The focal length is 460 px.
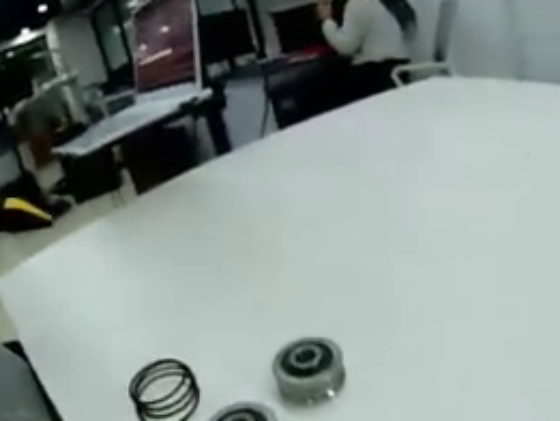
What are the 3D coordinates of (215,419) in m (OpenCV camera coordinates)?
(-0.035, 0.108, 0.217)

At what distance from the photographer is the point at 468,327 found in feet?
0.873

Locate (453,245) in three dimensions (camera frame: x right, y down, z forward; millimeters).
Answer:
(146, 26, 361)

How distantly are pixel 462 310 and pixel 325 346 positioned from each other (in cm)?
10.3

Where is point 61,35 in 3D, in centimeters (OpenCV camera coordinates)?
(-251.2, -213.9, 458.8)

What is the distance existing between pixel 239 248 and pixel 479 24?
7.467 ft

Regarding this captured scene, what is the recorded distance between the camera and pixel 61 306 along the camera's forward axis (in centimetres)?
42.1

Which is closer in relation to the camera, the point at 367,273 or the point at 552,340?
the point at 552,340

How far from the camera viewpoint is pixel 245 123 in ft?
7.801

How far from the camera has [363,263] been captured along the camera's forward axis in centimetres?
36.6

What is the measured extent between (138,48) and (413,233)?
841 mm

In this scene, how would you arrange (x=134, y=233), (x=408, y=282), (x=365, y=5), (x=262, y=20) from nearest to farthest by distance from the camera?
(x=408, y=282)
(x=134, y=233)
(x=365, y=5)
(x=262, y=20)

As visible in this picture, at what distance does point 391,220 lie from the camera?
0.428 metres

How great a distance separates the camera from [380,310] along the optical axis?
0.303 meters

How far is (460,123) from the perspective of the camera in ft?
2.333

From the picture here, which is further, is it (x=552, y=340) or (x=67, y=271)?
(x=67, y=271)

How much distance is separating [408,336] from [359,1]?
7.328 ft

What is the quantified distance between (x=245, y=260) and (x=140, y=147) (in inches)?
112.74

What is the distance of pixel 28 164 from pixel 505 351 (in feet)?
12.990

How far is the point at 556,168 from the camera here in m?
0.475

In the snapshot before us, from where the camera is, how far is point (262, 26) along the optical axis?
4.003 meters

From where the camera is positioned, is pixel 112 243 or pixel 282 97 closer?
pixel 112 243

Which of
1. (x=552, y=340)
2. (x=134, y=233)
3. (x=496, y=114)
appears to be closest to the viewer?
(x=552, y=340)
